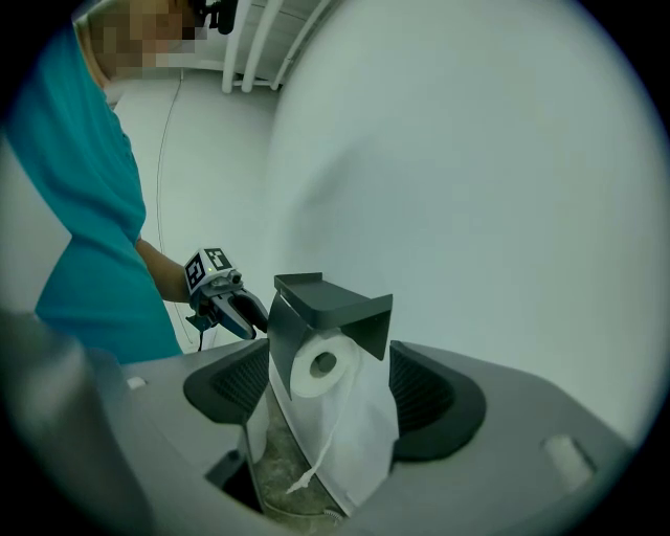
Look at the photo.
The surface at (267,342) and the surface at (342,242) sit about 21.4 cm from each other.
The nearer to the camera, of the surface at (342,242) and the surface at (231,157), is the surface at (342,242).
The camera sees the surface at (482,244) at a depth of 10.7 cm.
